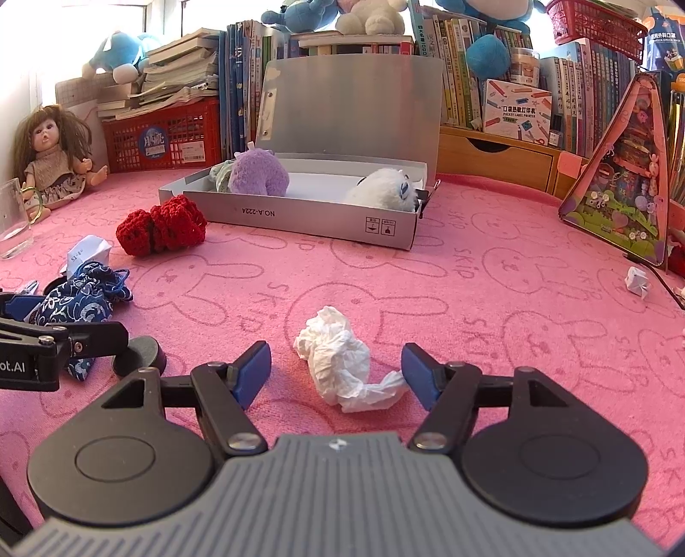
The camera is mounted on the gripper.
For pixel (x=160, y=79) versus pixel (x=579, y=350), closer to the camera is pixel (x=579, y=350).
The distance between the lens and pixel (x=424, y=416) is 132 millimeters.
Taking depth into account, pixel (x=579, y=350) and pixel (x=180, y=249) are 345 millimeters apart.
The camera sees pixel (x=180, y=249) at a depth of 280 millimeters.
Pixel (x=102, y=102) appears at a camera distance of 555 millimeters.
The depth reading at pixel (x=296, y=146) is 518 millimeters.
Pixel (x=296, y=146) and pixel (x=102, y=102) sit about 572 millimeters from each other.
